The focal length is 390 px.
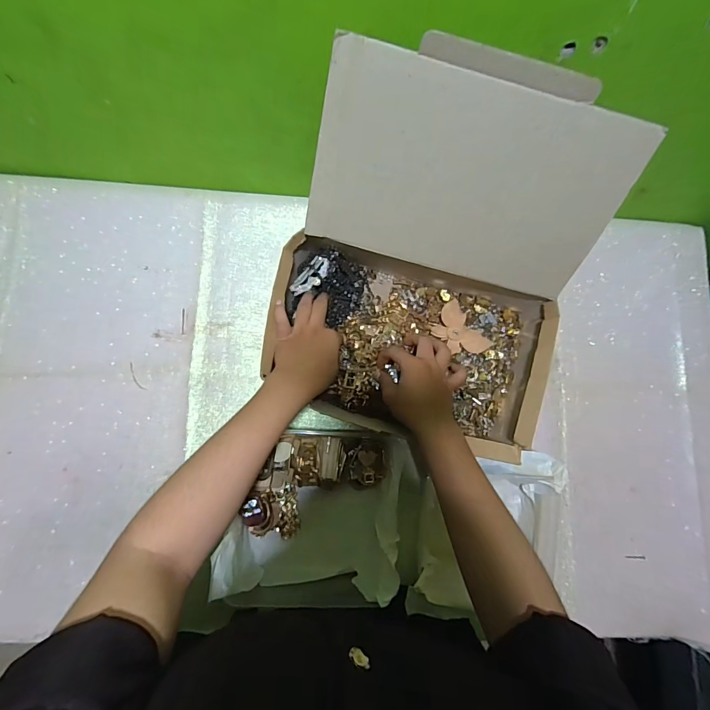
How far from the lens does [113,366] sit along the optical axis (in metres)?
0.528

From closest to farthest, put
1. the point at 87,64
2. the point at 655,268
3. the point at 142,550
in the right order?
the point at 142,550, the point at 87,64, the point at 655,268

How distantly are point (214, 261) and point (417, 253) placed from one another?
0.295m

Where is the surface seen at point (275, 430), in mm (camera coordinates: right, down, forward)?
(-78, 75, 387)

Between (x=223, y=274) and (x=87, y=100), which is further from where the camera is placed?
(x=223, y=274)

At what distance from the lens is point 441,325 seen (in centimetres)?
53.8

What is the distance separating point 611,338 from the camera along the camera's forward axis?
22.78 inches

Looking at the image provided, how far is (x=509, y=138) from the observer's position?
379 mm

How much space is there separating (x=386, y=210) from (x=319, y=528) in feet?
1.318

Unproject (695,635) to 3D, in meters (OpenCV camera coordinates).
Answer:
(0.456, 0.375, 0.525)

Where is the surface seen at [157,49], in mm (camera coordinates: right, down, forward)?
(-183, -283, 364)

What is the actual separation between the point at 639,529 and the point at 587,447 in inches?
5.02

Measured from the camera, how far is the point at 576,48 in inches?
13.61

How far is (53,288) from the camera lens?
0.540 m

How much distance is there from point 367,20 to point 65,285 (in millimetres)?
497

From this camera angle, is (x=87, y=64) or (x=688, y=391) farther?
(x=688, y=391)

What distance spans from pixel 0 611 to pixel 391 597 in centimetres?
46.7

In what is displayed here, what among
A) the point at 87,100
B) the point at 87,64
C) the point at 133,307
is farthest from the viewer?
the point at 133,307

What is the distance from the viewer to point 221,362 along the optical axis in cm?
54.0

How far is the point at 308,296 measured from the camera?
1.597 ft

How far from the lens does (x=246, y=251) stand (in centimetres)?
56.8

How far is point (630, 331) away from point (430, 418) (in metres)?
0.382

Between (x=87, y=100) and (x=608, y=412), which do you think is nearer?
(x=87, y=100)
